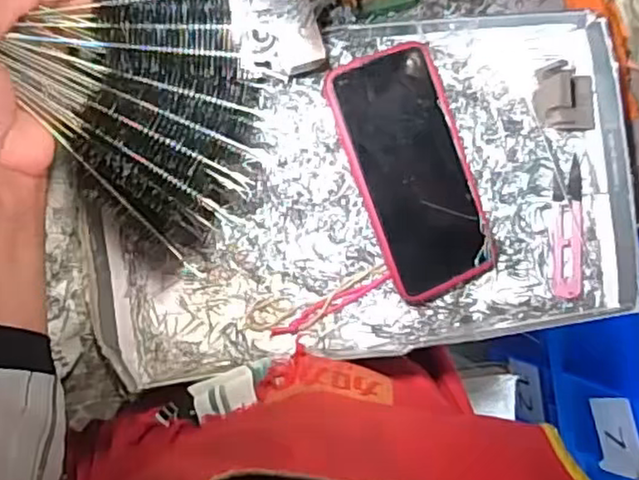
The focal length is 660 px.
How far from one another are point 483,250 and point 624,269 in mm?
103

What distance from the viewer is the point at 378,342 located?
45.2 cm

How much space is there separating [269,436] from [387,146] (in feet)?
0.65

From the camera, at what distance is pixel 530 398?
1074 mm

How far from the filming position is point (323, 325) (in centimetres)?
44.6

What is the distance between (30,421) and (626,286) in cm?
38.9

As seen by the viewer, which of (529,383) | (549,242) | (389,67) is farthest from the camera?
(529,383)

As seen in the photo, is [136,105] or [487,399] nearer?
[136,105]

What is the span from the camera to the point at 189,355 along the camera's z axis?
429 mm

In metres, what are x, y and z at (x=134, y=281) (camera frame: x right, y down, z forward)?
(-0.118, 0.027, 0.421)

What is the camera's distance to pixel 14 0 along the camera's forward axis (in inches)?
11.47

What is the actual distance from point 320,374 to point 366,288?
7.8cm

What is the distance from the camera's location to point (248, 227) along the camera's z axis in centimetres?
43.2

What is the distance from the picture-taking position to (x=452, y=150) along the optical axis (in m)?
0.44

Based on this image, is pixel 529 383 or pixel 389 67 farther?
pixel 529 383

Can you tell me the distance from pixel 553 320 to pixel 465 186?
0.12 meters

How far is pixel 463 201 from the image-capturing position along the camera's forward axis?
44.8 centimetres

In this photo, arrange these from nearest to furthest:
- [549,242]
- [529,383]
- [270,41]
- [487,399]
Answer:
[270,41]
[549,242]
[487,399]
[529,383]

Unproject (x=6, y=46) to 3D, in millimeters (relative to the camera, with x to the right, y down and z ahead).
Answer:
(-144, -89, 304)

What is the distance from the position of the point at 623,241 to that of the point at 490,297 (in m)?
0.10

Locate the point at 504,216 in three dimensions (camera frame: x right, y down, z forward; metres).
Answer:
(0.131, -0.017, 0.469)

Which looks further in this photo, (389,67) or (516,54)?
(516,54)

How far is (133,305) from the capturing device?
1.381ft
